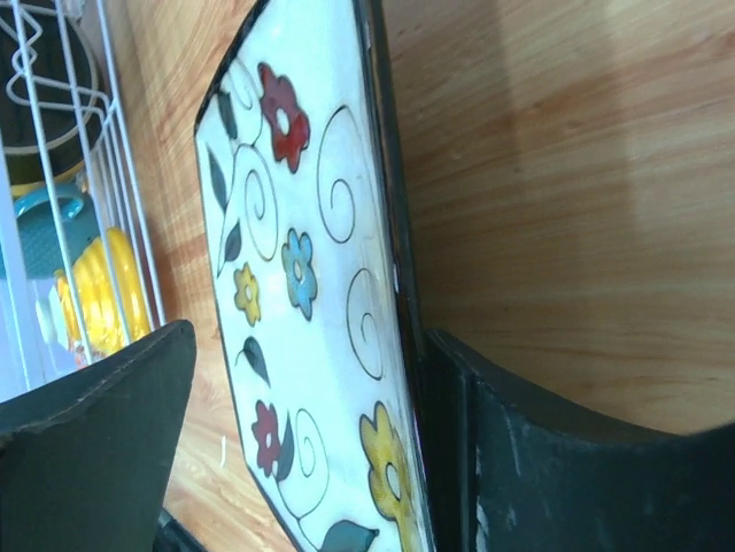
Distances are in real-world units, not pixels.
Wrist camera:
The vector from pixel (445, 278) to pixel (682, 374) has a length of 7.2 cm.
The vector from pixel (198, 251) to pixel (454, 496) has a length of 27.7 cm.
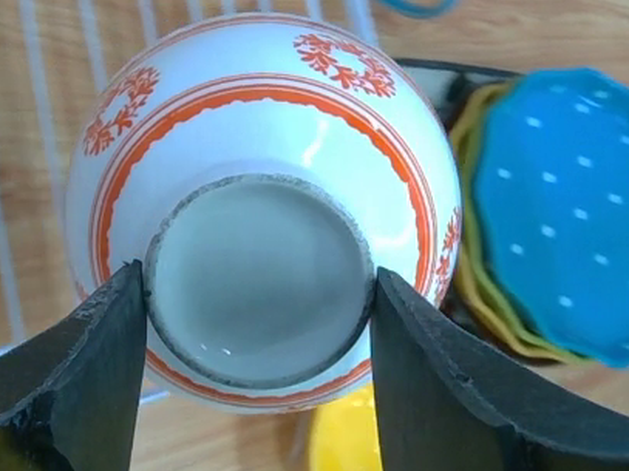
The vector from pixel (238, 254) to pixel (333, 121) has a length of 3.7 cm.
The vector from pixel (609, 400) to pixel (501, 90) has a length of 28.5 cm.
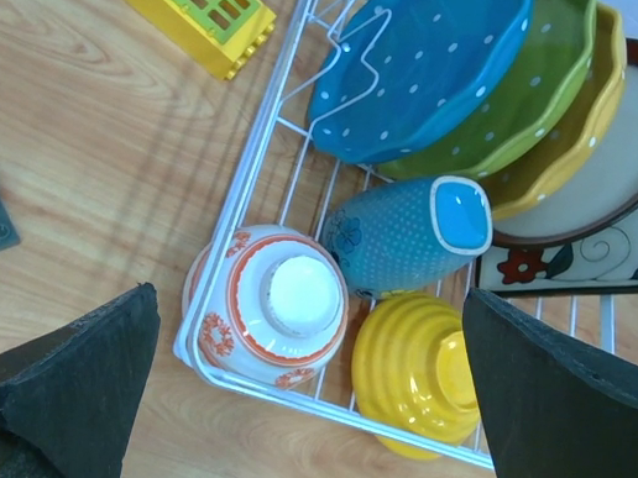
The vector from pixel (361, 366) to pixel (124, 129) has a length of 23.6 cm.
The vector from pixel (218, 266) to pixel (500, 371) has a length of 22.0 cm.
